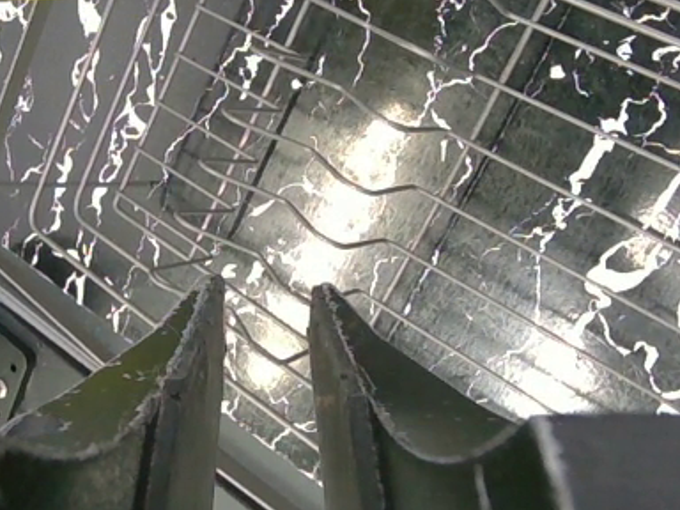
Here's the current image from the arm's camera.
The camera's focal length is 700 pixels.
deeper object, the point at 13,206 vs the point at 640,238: the point at 13,206
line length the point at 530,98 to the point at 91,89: 10.8 inches
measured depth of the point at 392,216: 14.7 inches
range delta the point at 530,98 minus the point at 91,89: -3.7 inches
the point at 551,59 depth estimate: 13.3 inches
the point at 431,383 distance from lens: 3.7 inches
